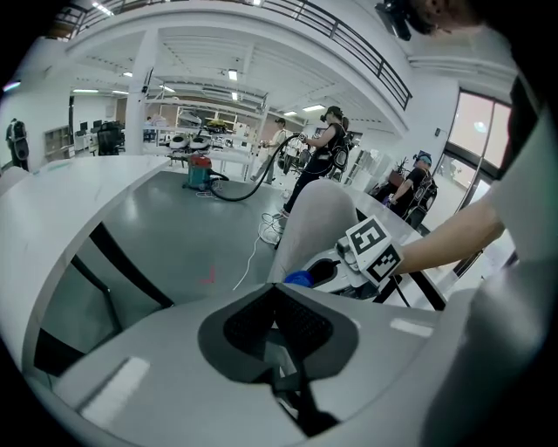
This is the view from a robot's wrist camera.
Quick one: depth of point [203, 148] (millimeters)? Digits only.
1815
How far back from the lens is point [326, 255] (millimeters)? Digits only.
261
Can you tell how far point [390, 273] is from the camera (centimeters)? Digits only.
16.4
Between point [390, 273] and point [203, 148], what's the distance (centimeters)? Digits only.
248.2
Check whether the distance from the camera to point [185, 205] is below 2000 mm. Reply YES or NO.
YES
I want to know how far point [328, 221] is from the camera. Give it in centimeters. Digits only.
40.0
